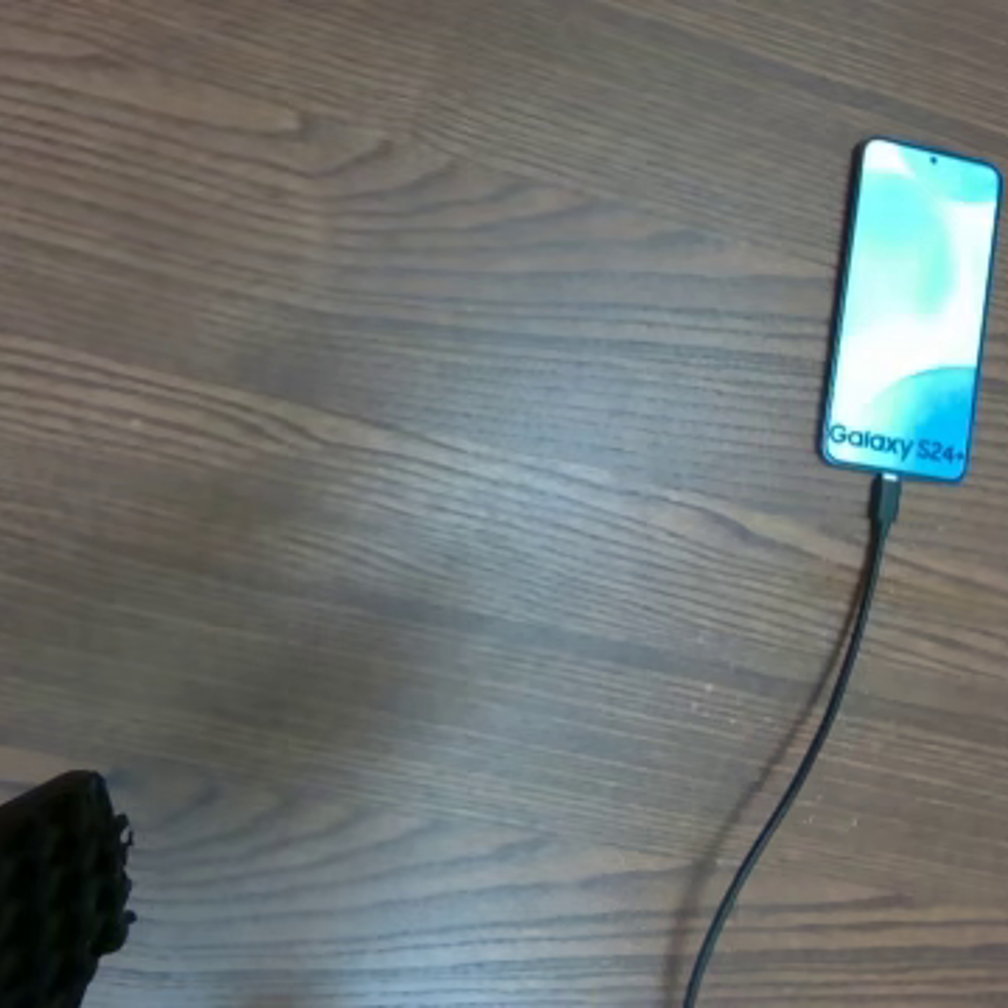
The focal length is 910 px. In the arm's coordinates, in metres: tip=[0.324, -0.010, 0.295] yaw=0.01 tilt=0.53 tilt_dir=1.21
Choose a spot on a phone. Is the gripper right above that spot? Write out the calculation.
Phone: pixel (903, 390)
Where the gripper would land: (409, 609)
Offset right in the picture ≈ 0.227 m
Offset up in the picture ≈ 0.102 m
Picture right, in the arm's axes = (cos(yaw), sin(yaw)) = (cos(0.01), sin(0.01)) = (1.000, 0.010)
Picture up, in the arm's axes = (-sin(yaw), cos(yaw)) = (-0.010, 1.000)
Move = offset right * picture right + offset up * picture up = 0.227 * (1.000, 0.010) + 0.102 * (-0.010, 1.000) = (0.226, 0.104) m
Target = tip + move = (0.324, -0.010) + (0.226, 0.104) = (0.550, 0.094) m
Distance to move = sqrt(0.226^2 + 0.104^2) = 0.249 m
Lined up (within 0.02 m)? 0.249 >= 0.02, so no
